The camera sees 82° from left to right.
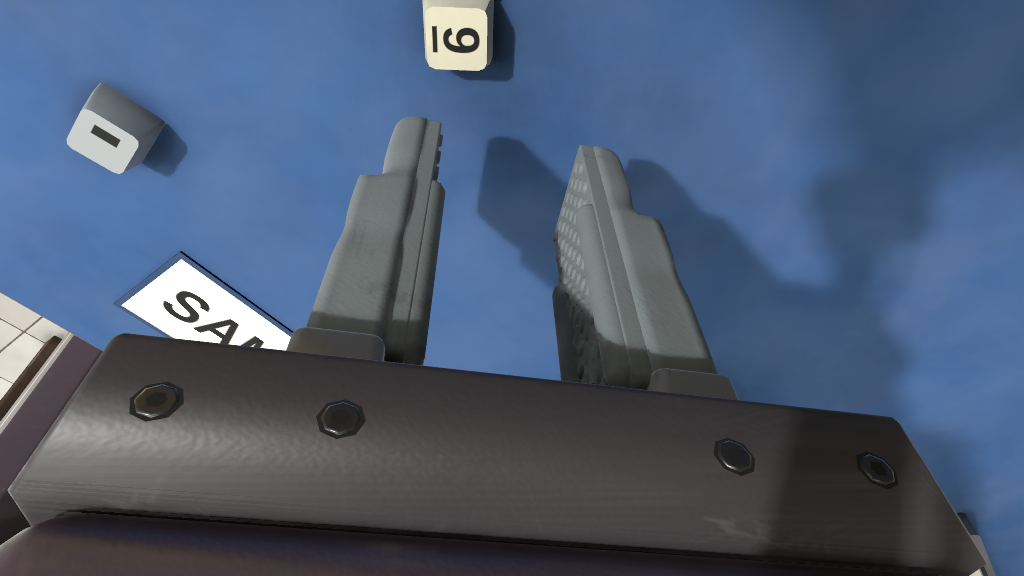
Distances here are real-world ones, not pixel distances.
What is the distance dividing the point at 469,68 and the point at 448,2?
0.052 ft

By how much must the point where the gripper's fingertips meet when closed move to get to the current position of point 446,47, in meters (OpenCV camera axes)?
(-0.014, -0.033, -0.003)

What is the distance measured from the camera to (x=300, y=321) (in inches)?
8.86

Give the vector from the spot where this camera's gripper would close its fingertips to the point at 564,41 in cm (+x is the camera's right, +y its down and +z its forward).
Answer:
(1.7, -3.9, 0.8)

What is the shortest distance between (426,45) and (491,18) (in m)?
0.02

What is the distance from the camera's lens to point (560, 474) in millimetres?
61

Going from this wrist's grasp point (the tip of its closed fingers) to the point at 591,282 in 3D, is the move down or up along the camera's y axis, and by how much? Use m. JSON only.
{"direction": "down", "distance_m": 0.026}

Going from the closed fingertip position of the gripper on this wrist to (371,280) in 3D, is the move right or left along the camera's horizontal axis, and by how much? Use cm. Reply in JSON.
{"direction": "left", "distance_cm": 1.9}

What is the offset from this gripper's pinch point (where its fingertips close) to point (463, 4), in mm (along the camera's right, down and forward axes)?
(-9, -41, -8)

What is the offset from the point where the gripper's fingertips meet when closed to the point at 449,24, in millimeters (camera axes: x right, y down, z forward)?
(-13, -37, -7)

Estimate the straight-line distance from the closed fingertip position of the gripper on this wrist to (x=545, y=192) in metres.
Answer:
0.04

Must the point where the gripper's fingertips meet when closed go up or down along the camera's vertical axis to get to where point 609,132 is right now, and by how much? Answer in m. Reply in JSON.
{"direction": "up", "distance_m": 0.019}

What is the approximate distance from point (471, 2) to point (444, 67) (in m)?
0.02

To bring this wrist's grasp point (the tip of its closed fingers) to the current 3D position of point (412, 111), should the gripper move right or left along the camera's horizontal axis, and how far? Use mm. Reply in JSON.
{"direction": "left", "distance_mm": 26}

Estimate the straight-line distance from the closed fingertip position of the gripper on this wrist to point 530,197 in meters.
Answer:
0.04

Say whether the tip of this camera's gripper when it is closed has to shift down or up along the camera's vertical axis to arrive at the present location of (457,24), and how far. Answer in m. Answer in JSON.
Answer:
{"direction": "up", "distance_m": 0.037}

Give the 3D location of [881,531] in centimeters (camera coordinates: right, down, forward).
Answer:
(3.9, 2.6, 6.3)

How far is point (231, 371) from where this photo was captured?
0.206ft

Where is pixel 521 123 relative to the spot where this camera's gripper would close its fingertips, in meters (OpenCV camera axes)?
(0.005, -0.021, 0.023)

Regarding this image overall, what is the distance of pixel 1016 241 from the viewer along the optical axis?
207 millimetres
